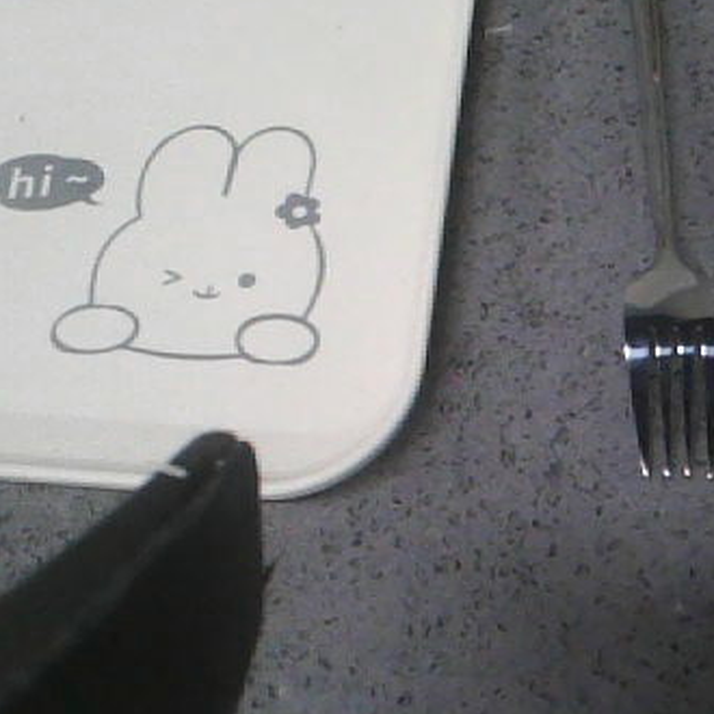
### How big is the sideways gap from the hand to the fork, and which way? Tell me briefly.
For the fork: 3.7 centimeters right.

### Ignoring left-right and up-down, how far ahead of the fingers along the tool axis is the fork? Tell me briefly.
Around 13.5 centimeters to go.

